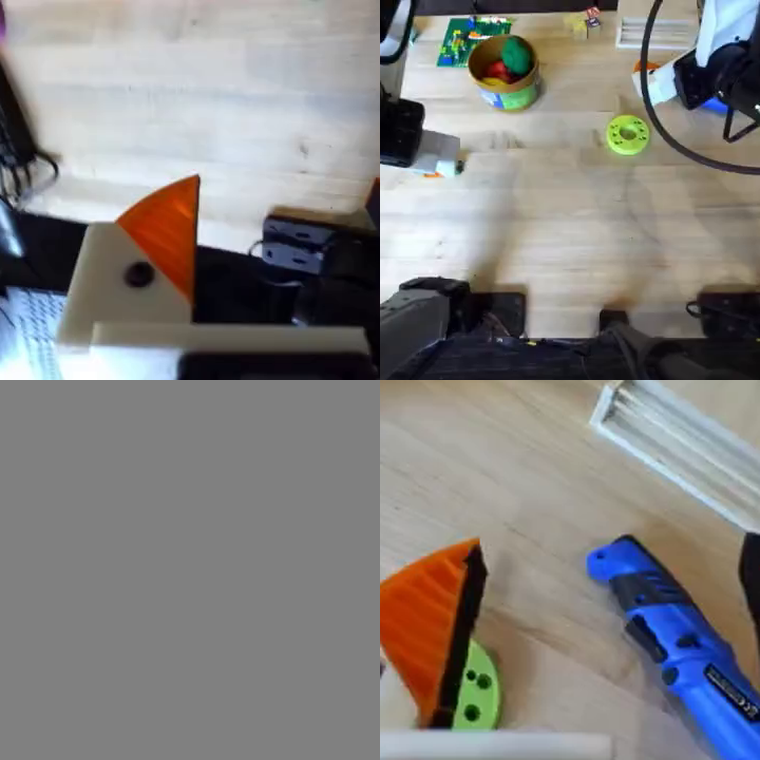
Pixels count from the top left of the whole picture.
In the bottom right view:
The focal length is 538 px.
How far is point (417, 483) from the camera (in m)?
0.40
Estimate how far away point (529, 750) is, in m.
0.09
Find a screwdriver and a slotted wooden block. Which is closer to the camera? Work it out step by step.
Screwdriver: pixel (693, 659), depth ≈ 34.7 cm
Slotted wooden block: pixel (716, 429), depth ≈ 44.3 cm
Comparison: 34.7 < 44.3
Closer to the camera: screwdriver
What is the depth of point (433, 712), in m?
0.12
